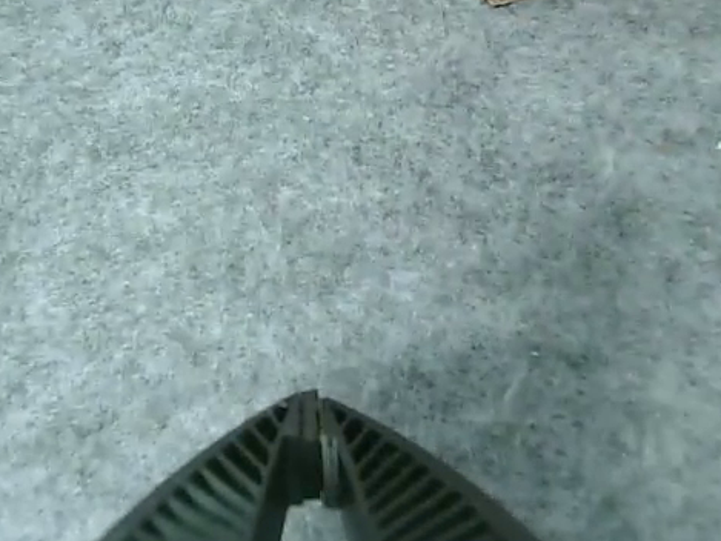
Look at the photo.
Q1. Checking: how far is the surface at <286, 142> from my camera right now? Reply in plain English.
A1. From the viewpoint of this photo, the surface at <286, 142> is 0.20 m away.

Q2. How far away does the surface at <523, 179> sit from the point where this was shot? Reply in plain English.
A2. The distance between the lens and the surface at <523, 179> is 0.19 m.

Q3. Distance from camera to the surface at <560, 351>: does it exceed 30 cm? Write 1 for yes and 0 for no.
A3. 0

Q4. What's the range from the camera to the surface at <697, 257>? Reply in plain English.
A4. The surface at <697, 257> sits 0.18 m from the camera.

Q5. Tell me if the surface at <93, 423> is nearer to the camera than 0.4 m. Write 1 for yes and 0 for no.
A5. 1

